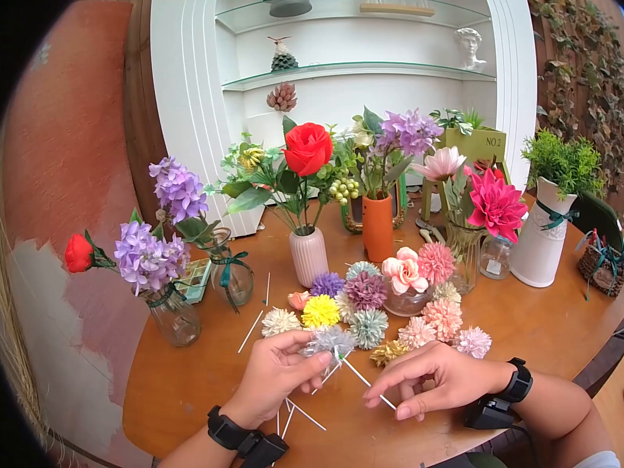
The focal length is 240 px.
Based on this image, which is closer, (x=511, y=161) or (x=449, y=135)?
(x=449, y=135)

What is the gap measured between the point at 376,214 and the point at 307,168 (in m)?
0.239

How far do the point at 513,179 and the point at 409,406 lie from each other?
75.3 centimetres

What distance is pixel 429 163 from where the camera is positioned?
12.96 inches

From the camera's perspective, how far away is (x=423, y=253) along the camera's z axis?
0.318 metres

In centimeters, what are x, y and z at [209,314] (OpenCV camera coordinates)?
(-21.4, 16.1, 43.9)

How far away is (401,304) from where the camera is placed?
358mm

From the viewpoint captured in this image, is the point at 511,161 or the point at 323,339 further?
the point at 511,161

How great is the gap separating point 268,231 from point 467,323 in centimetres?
54.5

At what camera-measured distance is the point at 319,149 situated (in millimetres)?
244

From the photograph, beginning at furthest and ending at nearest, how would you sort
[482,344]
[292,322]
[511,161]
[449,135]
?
[511,161] → [449,135] → [292,322] → [482,344]

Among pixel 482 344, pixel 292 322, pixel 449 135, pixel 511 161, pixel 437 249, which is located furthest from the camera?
pixel 511 161

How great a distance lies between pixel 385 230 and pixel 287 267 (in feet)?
0.758

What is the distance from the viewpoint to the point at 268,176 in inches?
12.12

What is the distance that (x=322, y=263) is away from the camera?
0.429 meters

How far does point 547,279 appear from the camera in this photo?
30.5cm

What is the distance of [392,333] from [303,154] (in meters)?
0.289

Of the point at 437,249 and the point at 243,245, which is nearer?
the point at 437,249

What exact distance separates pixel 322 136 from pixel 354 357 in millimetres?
306

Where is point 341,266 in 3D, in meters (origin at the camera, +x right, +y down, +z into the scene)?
(0.068, 0.074, 0.547)

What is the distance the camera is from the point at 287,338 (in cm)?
25.0

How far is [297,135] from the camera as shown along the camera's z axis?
24.3 cm

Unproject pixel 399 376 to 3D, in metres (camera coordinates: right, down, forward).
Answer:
(0.076, 0.129, 0.179)
